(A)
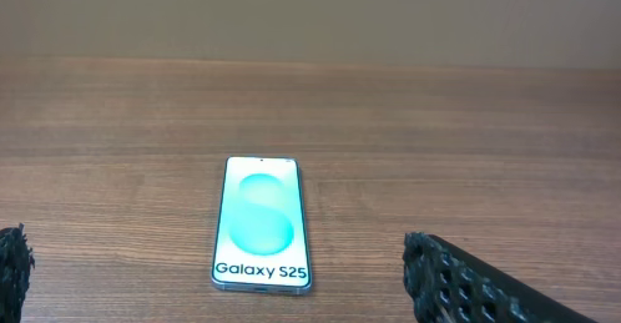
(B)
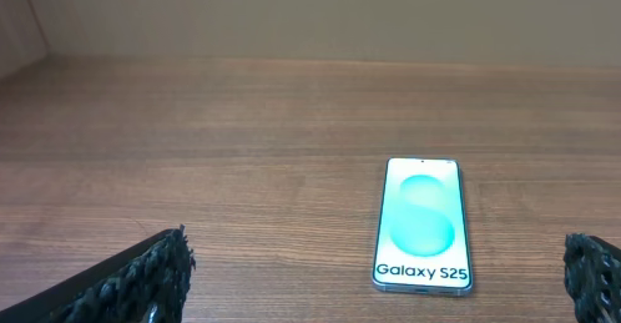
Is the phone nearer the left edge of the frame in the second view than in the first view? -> no
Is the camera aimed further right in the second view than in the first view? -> no
